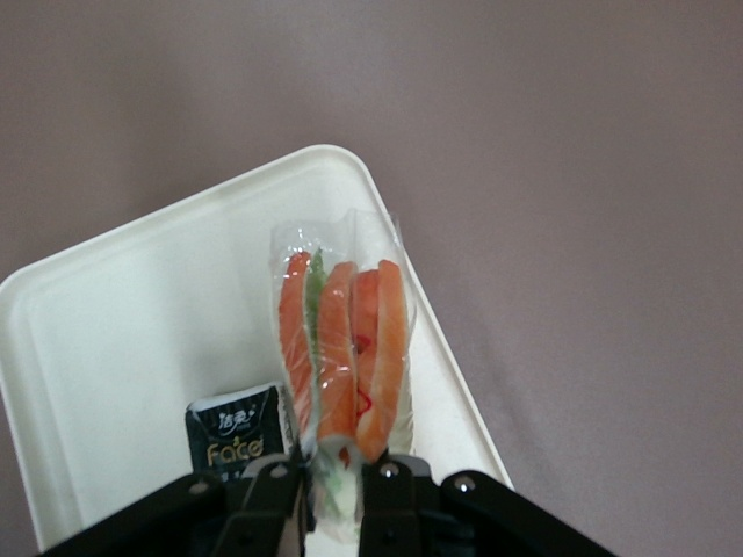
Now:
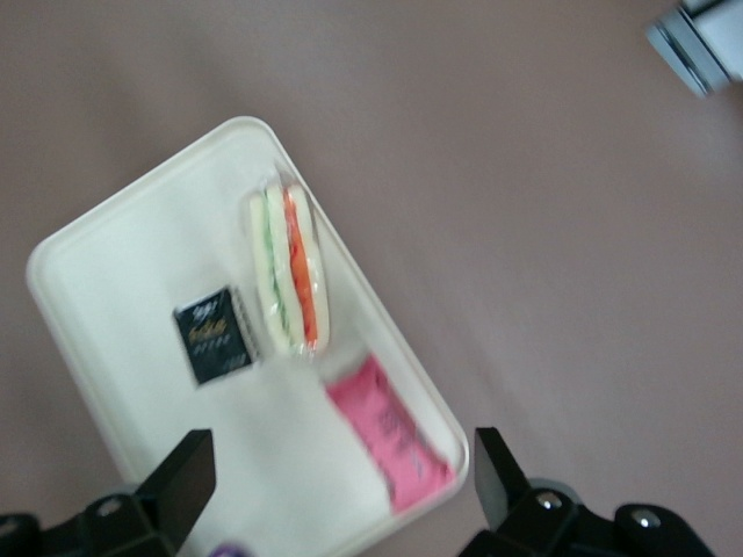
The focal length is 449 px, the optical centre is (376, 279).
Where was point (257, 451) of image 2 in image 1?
out of view
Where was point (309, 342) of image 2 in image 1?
hidden
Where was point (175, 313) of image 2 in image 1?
[190, 412]
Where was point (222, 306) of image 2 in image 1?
[261, 420]
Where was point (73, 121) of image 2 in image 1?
[96, 113]
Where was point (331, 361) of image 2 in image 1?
hidden
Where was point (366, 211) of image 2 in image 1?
[486, 304]
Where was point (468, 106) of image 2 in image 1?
[641, 181]
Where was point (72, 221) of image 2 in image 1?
[66, 247]
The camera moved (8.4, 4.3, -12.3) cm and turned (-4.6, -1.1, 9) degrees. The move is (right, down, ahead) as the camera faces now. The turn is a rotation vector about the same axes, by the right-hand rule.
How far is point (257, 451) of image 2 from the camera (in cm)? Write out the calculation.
Match in image 1: out of view, so can't triangulate
Estimated depth ≈ 38.8 cm
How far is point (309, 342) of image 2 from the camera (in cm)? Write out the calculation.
Match in image 1: hidden, so can't triangulate
Estimated depth ≈ 39.0 cm
